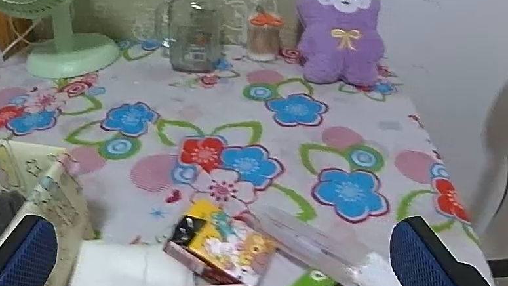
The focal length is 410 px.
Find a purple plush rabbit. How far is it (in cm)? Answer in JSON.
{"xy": [340, 21], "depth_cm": 59.0}
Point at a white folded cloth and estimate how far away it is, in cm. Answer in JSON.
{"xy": [136, 285], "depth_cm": 26.6}
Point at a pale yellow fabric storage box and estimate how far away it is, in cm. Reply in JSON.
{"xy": [58, 187], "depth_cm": 26.3}
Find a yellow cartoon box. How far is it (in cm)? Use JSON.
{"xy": [225, 242], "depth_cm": 29.1}
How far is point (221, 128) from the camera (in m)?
0.497
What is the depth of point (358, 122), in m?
0.509
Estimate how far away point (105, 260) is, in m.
0.280
